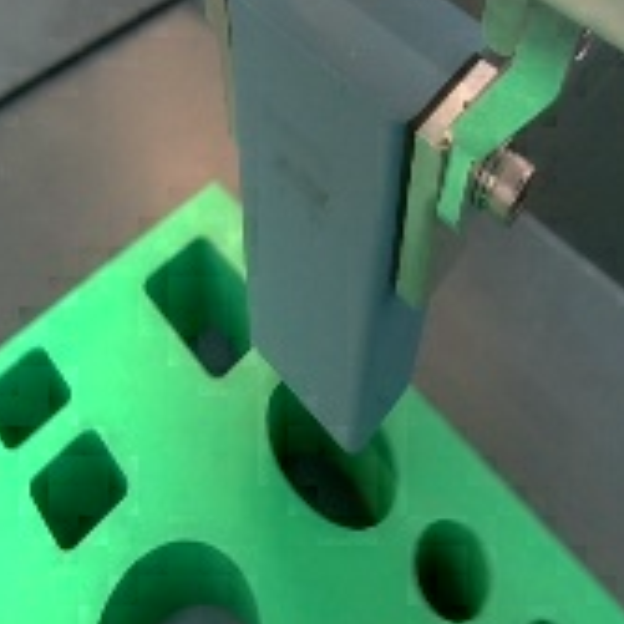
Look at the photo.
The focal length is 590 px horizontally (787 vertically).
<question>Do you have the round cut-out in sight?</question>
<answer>Yes</answer>
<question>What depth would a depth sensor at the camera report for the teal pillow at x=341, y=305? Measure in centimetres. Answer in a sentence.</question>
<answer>I don't see the teal pillow anywhere in the frame.</answer>
